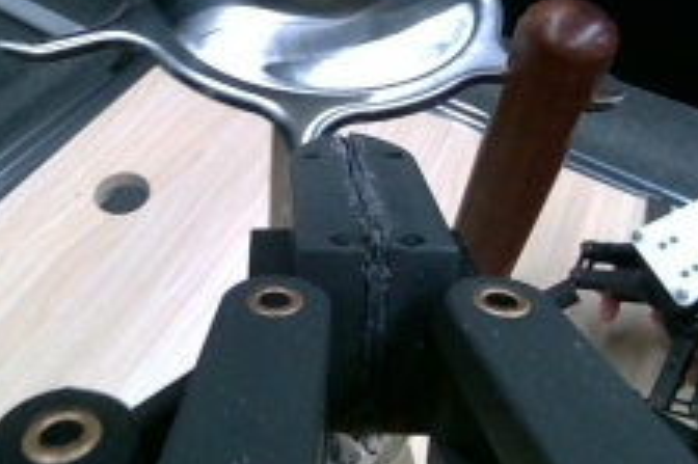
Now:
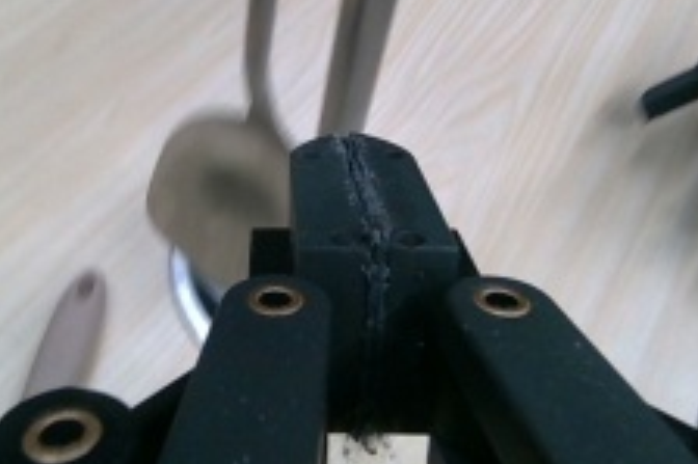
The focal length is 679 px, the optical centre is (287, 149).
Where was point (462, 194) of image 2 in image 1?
hidden
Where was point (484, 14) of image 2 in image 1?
hidden
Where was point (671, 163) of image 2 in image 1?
hidden
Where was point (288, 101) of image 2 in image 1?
hidden
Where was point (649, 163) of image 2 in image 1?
hidden
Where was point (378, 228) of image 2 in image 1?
on the gripper
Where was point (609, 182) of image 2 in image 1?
hidden
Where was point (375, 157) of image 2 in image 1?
on the gripper
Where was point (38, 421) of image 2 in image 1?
on the gripper
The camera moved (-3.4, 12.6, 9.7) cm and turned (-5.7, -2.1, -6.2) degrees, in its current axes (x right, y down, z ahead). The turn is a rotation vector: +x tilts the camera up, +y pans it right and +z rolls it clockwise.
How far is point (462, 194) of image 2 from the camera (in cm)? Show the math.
Same point in image 1: hidden, so can't triangulate
Estimated depth ≈ 39.8 cm
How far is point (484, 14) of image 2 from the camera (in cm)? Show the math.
Same point in image 1: hidden, so can't triangulate
Estimated depth ≈ 49.8 cm
